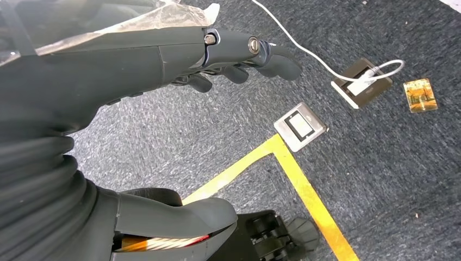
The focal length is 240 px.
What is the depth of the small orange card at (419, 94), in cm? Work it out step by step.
Real size ~ 9.0 cm
Edges: (416, 79), (424, 111)
Apparent size = sqrt((424 - 416)**2 + (111 - 79)**2) = 33 px
Depth = focal length * real size / apparent size = 240 * 9.0 / 33 = 65.5 cm
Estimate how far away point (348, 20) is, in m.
0.765
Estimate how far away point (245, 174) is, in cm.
74.6
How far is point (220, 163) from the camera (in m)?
0.797
